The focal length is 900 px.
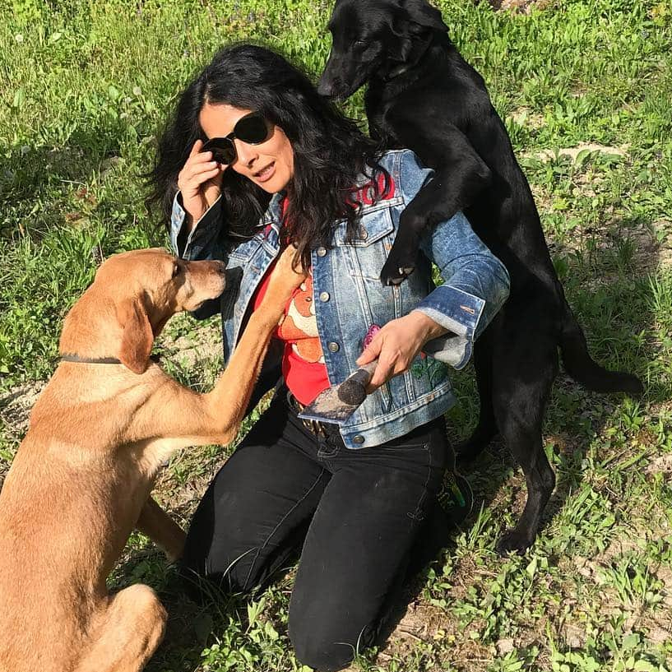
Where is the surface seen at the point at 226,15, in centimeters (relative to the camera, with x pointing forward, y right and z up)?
(776, -94, 277)

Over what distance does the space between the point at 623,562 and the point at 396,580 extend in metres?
0.85

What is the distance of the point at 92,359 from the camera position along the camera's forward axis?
3.07m

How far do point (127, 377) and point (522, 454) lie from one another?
4.76 feet

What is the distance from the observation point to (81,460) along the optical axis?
3.01 m

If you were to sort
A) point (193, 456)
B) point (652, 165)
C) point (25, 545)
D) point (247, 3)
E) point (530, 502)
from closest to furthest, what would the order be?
point (25, 545) < point (530, 502) < point (193, 456) < point (652, 165) < point (247, 3)

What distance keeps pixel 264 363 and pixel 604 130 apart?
353 centimetres

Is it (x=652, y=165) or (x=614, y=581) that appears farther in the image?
(x=652, y=165)

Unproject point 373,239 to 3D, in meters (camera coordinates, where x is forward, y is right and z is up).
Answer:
(3.06, 0.13, 0.33)

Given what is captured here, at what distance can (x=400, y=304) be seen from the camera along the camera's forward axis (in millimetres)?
3045

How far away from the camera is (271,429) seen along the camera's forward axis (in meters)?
3.54

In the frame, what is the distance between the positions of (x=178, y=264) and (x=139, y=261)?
14 centimetres

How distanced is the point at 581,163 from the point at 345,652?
12.1ft

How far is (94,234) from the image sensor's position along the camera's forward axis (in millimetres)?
5264

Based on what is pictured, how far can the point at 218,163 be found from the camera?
3.20 meters

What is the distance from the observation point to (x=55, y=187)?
5.79 metres

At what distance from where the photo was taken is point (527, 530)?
341cm

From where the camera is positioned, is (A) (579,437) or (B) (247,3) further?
(B) (247,3)

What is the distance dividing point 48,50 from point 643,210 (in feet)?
16.7

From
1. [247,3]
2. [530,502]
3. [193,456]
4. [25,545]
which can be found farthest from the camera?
[247,3]

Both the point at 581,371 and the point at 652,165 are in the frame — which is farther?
the point at 652,165

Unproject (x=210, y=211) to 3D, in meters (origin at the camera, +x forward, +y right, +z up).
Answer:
(3.31, -0.46, 0.46)

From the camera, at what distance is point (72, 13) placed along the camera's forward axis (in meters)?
8.42
